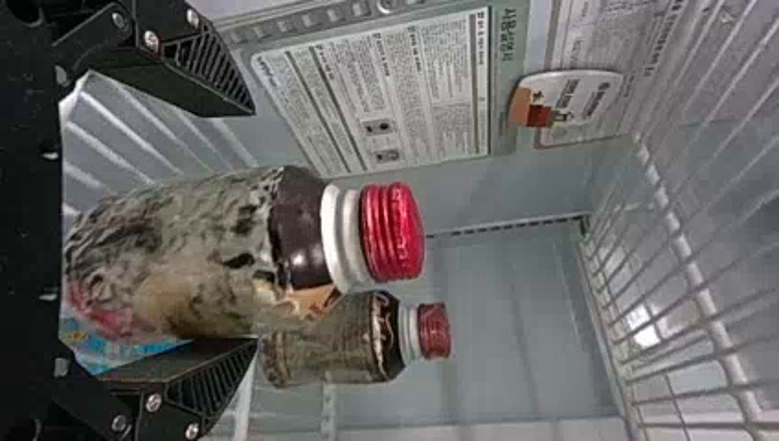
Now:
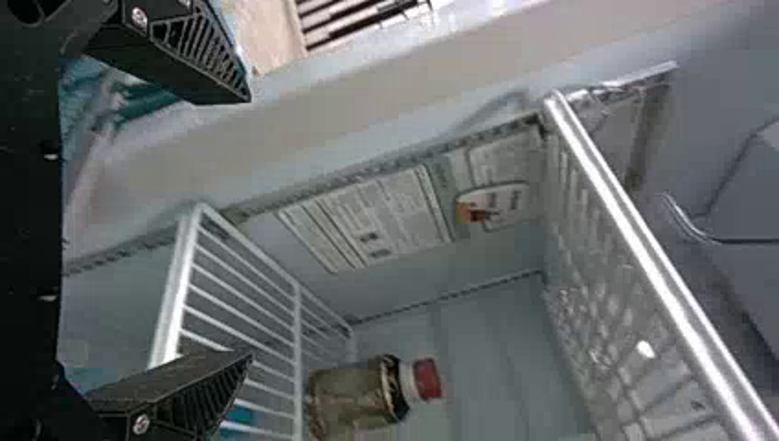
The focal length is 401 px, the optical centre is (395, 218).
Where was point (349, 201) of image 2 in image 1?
[362, 57]
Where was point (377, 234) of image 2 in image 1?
[391, 124]
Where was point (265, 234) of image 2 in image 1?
hidden
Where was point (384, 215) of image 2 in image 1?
[407, 94]
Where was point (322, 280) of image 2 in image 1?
hidden
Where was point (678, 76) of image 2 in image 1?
out of view
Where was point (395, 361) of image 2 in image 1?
[393, 301]
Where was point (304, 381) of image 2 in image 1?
hidden
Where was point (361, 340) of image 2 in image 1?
hidden
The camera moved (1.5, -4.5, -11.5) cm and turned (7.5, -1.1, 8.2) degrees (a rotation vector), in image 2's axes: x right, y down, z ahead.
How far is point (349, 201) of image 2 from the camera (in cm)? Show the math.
In image 1: (362, 57)
Lens distortion: small
Corrected for the turn = (362, 57) rotated by (-7.5, 1.1, -8.2) degrees = (353, 121)
Disparity in y = 121 - 201 = -80 px
Pixels from centre = 121 - 218 = -97 px
Depth = (focal length · move down - pixels from centre · move ahead) / disparity = (401 · (-4.5) - (-97) · (-11.5)) / (-80) = (-1804.5 - 1115.5) / (-80) = -2920 / (-80) = 36.5 cm
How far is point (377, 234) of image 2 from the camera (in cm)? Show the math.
In image 1: (391, 124)
Lens distortion: small
Corrected for the turn = (391, 124) rotated by (-7.5, 1.1, -8.2) degrees = (389, 179)
Disparity in y = 179 - 234 = -55 px
Pixels from centre = 179 - 218 = -39 px
Depth = (focal length · move down - pixels from centre · move ahead) / disparity = (401 · (-4.5) - (-39) · (-11.5)) / (-55) = (-1804.5 - 448.5) / (-55) = -2253 / (-55) = 41.0 cm
